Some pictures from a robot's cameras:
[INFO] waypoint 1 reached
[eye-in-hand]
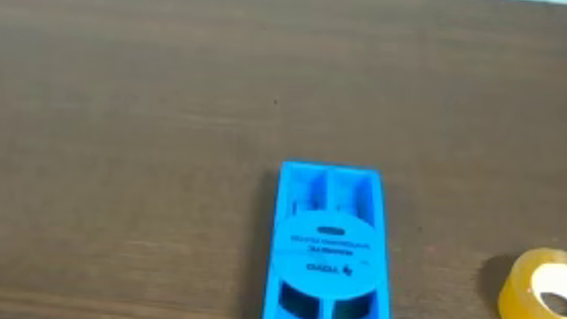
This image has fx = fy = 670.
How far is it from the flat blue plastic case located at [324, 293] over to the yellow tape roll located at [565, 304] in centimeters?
12.7 cm
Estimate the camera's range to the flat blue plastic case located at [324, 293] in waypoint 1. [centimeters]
27.3 cm
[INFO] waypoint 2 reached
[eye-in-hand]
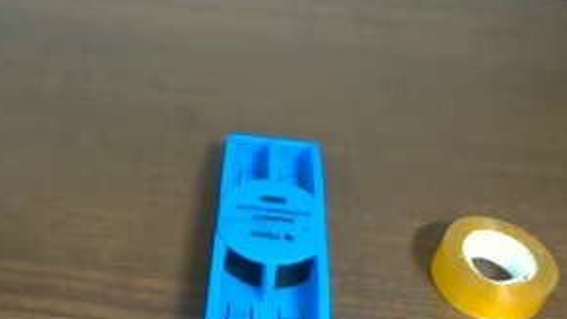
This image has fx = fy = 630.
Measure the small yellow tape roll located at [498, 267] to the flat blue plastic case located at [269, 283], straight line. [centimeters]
12.6 cm
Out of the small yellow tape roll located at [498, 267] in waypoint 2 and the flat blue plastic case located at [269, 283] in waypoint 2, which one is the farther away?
the small yellow tape roll
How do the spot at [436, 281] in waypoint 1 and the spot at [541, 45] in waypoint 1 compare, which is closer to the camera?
the spot at [436, 281] in waypoint 1
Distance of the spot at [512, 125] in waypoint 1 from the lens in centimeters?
44.3 cm
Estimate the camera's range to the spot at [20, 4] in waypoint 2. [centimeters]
47.1 cm
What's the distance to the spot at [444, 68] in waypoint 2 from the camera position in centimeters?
48.9 cm
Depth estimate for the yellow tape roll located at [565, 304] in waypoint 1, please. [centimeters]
31.4 cm
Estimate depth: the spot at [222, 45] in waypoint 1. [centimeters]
48.9 cm
